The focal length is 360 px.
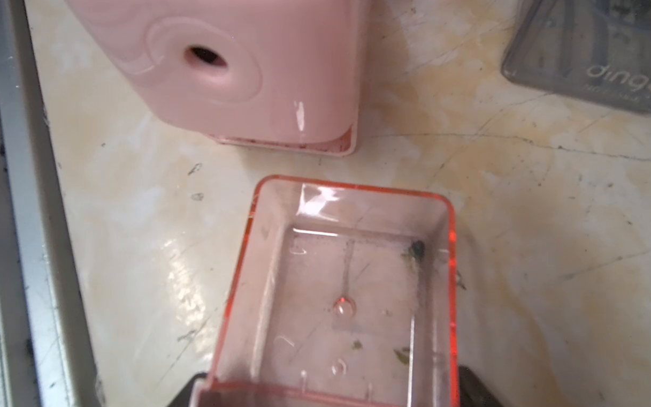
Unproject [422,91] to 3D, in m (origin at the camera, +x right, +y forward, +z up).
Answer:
(0.037, 0.135, 0.040)

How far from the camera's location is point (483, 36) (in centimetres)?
14.2

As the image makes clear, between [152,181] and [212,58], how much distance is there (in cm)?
7.0

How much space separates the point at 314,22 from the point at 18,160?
0.138 m

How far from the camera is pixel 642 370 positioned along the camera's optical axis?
10.2 cm

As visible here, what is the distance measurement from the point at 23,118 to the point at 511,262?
187mm

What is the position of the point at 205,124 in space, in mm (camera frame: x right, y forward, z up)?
(-31, 91, 19)

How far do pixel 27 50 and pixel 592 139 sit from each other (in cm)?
23.2

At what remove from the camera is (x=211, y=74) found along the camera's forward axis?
0.247 feet

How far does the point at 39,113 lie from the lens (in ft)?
0.484

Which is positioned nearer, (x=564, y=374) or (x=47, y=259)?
(x=564, y=374)

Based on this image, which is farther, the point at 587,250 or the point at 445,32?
the point at 445,32

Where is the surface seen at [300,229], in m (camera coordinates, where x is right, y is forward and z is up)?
(-0.008, 0.120, -0.008)

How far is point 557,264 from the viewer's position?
0.112 m

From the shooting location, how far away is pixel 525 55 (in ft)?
0.396

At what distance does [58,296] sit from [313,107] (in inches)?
4.13

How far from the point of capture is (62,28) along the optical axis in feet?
0.517

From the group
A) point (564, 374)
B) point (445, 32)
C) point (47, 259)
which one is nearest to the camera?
point (564, 374)

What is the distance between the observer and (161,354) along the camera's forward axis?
0.363 ft

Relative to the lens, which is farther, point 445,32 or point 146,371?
point 445,32

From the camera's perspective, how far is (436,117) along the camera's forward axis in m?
0.131

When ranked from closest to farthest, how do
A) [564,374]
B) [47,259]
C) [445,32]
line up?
[564,374], [47,259], [445,32]
